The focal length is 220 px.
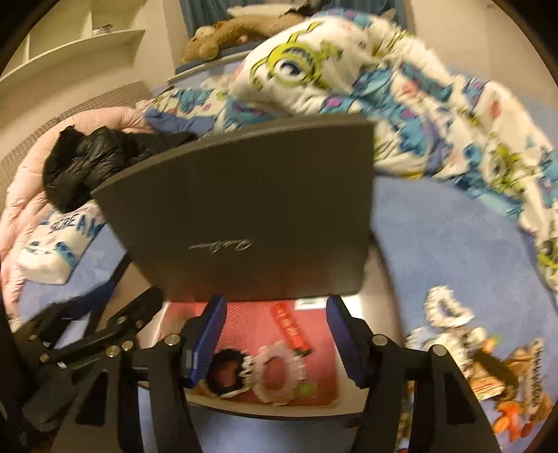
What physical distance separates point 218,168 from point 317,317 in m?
0.215

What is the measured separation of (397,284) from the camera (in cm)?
27.6

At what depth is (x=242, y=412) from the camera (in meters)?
0.179

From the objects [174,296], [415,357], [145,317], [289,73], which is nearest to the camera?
[415,357]

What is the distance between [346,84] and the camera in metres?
0.410

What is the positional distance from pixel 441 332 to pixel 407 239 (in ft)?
0.620

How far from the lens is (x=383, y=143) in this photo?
0.449m

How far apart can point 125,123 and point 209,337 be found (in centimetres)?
129.1

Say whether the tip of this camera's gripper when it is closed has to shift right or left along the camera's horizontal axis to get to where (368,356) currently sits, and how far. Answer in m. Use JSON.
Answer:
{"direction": "right", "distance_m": 0.034}

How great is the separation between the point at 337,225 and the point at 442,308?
210 mm

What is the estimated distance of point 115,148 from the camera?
525mm

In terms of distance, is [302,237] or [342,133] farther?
[302,237]

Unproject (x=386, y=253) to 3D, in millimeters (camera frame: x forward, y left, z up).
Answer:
(325, -187, -22)

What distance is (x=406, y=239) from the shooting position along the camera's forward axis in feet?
1.105

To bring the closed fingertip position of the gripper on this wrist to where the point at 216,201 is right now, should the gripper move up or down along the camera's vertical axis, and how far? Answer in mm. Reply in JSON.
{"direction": "up", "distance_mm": 71}

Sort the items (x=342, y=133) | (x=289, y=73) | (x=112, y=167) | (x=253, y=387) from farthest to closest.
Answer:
(x=112, y=167) > (x=289, y=73) > (x=253, y=387) > (x=342, y=133)

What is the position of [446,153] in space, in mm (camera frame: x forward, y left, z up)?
(407, -469, 238)

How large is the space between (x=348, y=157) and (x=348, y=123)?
0.091 ft

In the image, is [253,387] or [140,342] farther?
[140,342]

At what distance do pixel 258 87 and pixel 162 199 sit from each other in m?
0.414

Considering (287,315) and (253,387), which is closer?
(253,387)

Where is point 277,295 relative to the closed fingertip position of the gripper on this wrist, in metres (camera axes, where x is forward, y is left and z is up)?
(0.150, -0.002, -0.038)

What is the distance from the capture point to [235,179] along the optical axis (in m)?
0.170

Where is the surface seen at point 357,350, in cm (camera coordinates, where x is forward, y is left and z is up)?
(6.9, -3.1, -4.2)

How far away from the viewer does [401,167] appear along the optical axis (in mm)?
467

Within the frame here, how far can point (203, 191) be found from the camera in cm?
17.8

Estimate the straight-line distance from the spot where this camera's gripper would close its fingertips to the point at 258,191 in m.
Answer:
0.092
